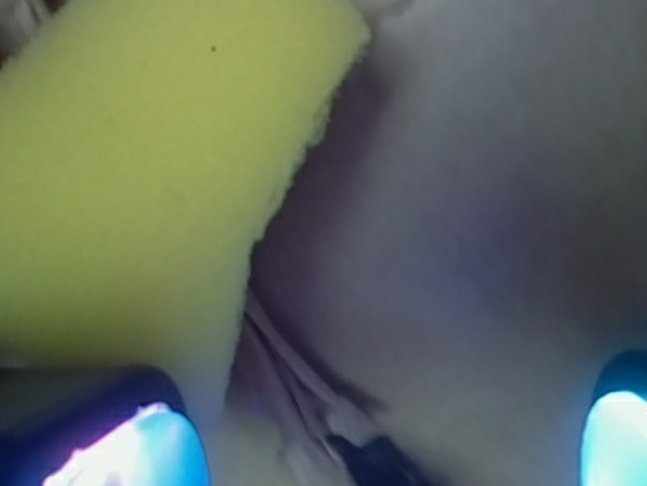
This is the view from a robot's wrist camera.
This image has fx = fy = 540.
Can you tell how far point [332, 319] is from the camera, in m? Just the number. 0.093
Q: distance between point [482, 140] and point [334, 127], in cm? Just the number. 2.4
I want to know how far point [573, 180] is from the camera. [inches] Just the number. 3.3
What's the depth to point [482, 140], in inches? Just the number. 3.3
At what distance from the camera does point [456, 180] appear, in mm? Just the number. 85
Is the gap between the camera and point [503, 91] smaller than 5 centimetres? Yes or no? no
